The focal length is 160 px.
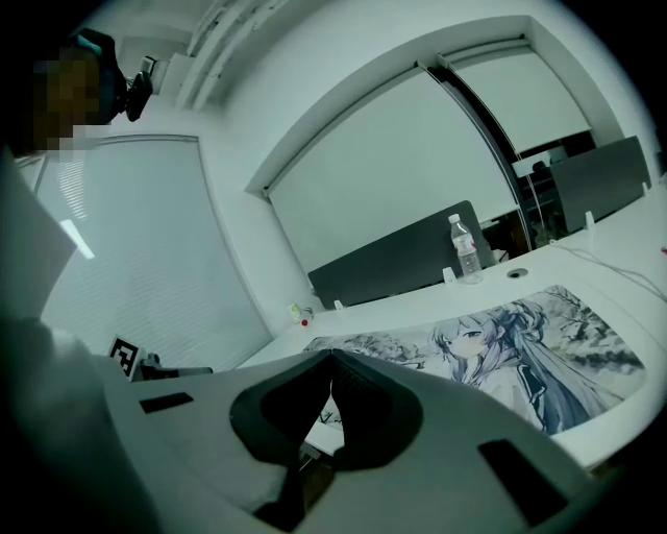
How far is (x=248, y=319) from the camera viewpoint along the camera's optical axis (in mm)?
791

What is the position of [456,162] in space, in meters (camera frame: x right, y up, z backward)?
(0.534, 0.471, -0.494)

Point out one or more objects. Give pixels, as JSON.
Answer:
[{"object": "mat", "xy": [521, 349]}]

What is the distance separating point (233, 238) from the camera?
841mm

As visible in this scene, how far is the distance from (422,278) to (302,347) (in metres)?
0.54

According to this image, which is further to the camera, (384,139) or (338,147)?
(338,147)

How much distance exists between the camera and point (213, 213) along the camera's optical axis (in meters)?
0.80

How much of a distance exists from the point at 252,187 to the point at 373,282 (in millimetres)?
1065

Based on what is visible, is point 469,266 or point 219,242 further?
point 219,242

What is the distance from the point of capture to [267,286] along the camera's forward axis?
91.6 cm

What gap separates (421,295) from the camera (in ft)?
1.75

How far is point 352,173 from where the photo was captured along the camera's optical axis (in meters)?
0.74

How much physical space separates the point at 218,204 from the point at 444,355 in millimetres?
1232

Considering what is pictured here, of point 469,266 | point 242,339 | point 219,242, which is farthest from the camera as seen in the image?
point 219,242

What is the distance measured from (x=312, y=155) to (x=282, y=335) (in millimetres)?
1064

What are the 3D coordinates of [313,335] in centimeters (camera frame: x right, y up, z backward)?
(-8.9, -28.2, -65.6)

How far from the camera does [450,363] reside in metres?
0.22

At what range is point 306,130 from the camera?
72.4cm
